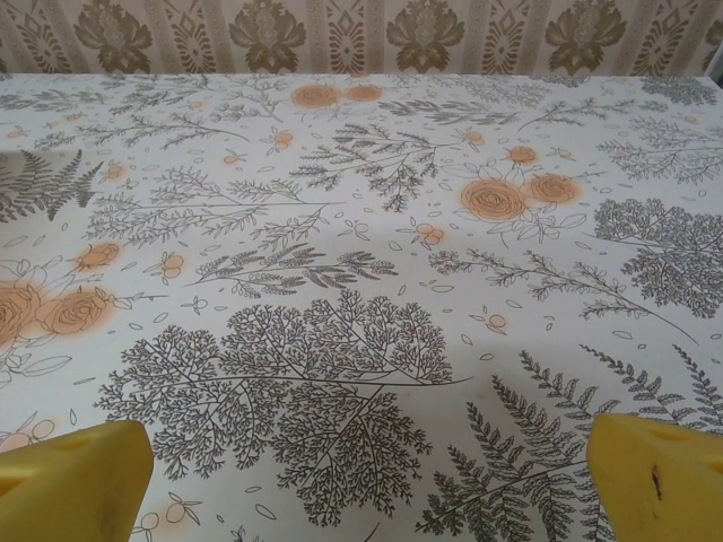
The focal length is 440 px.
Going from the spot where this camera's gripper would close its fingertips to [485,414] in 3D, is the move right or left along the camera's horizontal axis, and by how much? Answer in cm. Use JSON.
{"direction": "right", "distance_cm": 5.0}

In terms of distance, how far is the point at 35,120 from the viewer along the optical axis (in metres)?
0.347

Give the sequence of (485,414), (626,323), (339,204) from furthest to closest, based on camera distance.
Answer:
(339,204)
(626,323)
(485,414)

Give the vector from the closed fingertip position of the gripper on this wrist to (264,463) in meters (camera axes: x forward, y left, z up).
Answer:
(0.080, 0.041, -0.040)

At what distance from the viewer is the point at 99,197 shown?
283 mm

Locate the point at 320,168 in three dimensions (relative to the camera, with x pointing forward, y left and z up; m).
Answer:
(0.300, 0.030, 0.069)

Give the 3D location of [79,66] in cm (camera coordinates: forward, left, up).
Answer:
(41.9, 27.4, 19.7)

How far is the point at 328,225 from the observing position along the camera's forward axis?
263 millimetres

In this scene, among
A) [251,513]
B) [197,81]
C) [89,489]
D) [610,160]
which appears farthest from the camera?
[197,81]

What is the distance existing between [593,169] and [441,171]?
0.340 ft

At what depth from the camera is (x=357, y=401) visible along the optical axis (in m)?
0.190

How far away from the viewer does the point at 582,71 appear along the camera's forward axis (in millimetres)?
414

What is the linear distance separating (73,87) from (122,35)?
2.58 inches

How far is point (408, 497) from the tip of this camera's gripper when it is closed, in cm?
8.8

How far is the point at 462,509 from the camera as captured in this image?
0.161 metres

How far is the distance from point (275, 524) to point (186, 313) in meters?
0.110

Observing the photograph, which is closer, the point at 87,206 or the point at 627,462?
the point at 627,462

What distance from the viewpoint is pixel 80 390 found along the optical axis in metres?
0.194

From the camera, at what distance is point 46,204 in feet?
0.913

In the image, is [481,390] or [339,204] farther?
[339,204]

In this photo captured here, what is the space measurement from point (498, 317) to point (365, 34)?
0.987ft

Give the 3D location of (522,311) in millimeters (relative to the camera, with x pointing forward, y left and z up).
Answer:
(220, -79, -20)

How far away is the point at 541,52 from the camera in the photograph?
15.80 inches

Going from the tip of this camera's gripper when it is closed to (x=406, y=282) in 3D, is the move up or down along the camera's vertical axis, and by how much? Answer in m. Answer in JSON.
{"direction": "up", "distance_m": 0.029}

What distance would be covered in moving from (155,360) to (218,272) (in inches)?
2.24

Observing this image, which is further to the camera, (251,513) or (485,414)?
(485,414)
